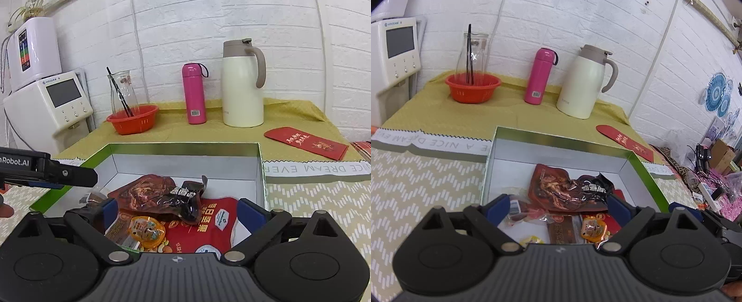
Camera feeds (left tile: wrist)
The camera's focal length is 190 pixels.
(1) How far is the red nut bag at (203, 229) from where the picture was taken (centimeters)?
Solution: 21.1 centimeters
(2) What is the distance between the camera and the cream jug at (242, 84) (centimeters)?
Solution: 52.0 centimeters
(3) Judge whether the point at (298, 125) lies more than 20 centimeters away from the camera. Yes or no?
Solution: Yes
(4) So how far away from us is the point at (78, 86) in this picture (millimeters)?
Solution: 743 millimeters
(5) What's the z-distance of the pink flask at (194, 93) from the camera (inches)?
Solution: 24.1 inches
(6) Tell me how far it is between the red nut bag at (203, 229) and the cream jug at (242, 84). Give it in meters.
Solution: 0.438 meters
